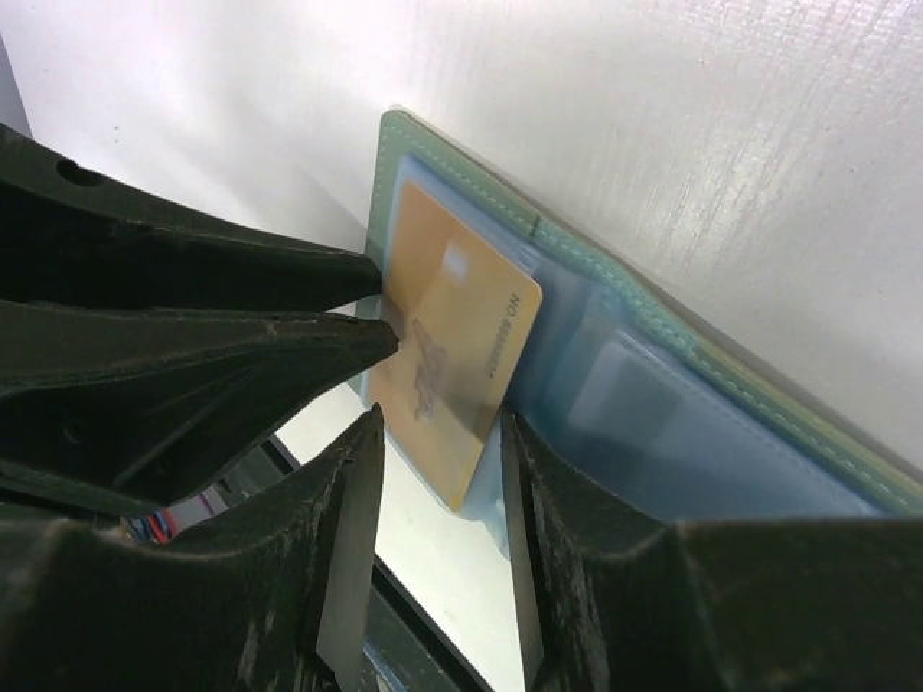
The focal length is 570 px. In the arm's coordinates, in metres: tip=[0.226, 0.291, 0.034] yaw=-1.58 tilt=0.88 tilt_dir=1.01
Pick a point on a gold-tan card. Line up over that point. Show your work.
Gold-tan card: pixel (459, 306)
Where the gripper would land: (469, 409)
Gap right in the picture ≈ -0.004 m
Gap up in the picture ≈ 0.029 m
Picture right, in the arm's axes = (cos(yaw), sin(yaw)) = (cos(-1.58), sin(-1.58)) = (-0.009, -1.000)
Picture up, in the arm's axes = (-sin(yaw), cos(yaw)) = (1.000, -0.009)
Move = gap right · picture right + gap up · picture up = -0.004 · (-0.009, -1.000) + 0.029 · (1.000, -0.009) = (0.029, 0.004) m
Target = tip + move = (0.226, 0.291) + (0.029, 0.004) = (0.255, 0.295) m
Distance to move = √(0.029² + 0.004²) = 0.029 m
Already lined up (within 0.02 m)? 0.029 ≥ 0.02, so no
